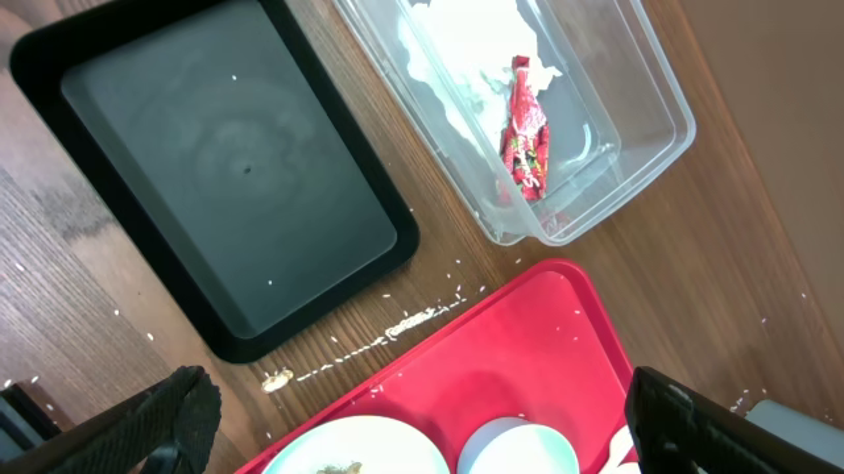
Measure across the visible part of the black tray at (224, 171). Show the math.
Physical size ≈ 20.6 cm
Opposite edges: (114, 215), (329, 75)
Size in the image = √((329 − 114)² + (215 − 75)²) = 257 px
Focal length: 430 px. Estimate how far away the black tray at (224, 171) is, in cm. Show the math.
Distance from the camera = focal length × physical size ÷ size in the image = 430 × 20.6 ÷ 257 = 34.5 cm
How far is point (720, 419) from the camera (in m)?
0.067
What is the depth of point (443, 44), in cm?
39.2
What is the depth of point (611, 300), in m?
0.471
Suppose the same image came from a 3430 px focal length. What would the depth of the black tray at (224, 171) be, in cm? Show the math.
Distance from the camera = focal length × physical size ÷ size in the image = 3430 × 20.6 ÷ 257 = 274.9 cm
